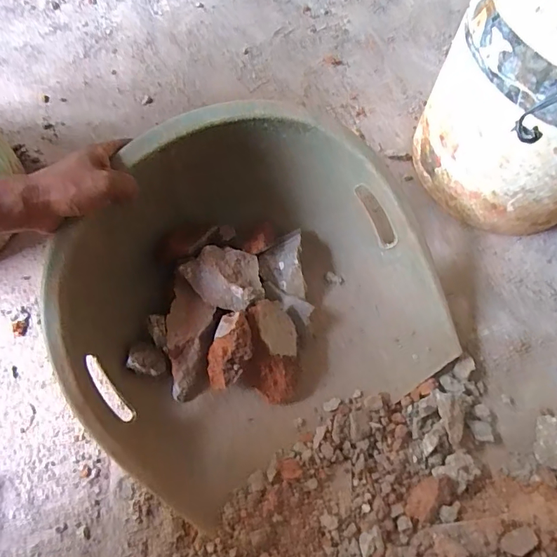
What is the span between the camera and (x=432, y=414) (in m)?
0.541

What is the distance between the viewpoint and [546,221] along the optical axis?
647mm

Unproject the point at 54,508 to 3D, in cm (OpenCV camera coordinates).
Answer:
(-24.4, 25.1, 50.3)

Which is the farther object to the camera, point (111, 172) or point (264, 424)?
point (264, 424)

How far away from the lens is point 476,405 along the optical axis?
56.1 cm

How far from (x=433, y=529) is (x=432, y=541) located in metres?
0.012

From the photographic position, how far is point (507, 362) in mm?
595

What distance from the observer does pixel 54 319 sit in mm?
455

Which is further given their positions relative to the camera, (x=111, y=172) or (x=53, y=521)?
(x=53, y=521)

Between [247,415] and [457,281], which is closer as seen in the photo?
[247,415]

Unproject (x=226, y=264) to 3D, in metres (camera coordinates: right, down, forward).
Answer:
(-0.062, -0.016, 0.549)

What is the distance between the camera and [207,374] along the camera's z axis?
1.774 ft

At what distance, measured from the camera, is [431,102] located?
66.4cm

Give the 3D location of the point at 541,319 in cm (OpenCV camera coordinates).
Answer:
(35.6, 5.6, 62.5)

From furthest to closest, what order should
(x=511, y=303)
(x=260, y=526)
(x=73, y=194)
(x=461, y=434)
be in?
(x=511, y=303) → (x=461, y=434) → (x=260, y=526) → (x=73, y=194)

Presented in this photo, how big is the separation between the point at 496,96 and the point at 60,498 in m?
0.653

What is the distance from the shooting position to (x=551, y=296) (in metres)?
0.642

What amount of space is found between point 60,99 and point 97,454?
0.528 meters

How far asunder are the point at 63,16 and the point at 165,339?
610 millimetres

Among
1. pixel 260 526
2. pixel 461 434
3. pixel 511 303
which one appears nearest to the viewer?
pixel 260 526

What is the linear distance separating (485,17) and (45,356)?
636 millimetres

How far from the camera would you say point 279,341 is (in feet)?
1.728

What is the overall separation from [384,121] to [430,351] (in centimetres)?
39.4
